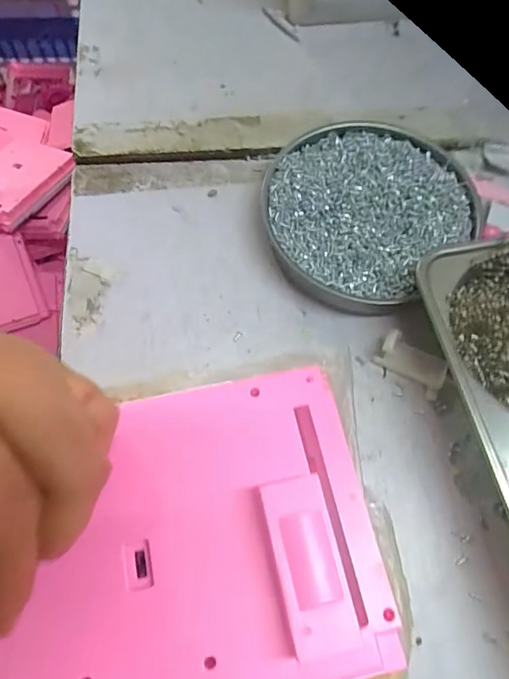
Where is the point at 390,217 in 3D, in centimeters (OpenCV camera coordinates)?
(8.7, -7.8, 30.6)

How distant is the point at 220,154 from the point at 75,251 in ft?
0.402

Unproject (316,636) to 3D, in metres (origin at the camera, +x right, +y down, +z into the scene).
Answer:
(0.022, 0.104, 0.167)

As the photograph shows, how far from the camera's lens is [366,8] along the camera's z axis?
1.348 ft

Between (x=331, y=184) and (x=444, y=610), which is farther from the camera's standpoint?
(x=331, y=184)

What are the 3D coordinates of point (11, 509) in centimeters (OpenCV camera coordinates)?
(-6.8, 4.8, 13.4)

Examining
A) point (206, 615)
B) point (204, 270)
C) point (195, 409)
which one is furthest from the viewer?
point (204, 270)

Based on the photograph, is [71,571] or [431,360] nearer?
[71,571]

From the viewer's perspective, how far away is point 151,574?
18.7cm

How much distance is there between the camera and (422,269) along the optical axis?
0.863ft

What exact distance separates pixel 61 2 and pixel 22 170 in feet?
1.394

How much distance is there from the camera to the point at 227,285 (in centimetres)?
29.8

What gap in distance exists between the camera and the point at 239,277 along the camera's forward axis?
0.300 m

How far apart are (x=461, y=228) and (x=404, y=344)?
8.3 cm

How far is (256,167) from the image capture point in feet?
1.125

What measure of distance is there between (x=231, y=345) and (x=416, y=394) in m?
0.113

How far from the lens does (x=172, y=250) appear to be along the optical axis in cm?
31.0

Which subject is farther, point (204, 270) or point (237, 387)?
point (204, 270)

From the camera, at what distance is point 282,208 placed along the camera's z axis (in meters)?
0.303

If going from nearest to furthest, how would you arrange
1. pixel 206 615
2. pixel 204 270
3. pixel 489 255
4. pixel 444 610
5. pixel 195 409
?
pixel 206 615 < pixel 195 409 < pixel 444 610 < pixel 489 255 < pixel 204 270

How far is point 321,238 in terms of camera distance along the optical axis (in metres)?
0.305

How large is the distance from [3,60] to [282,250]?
1.042 meters
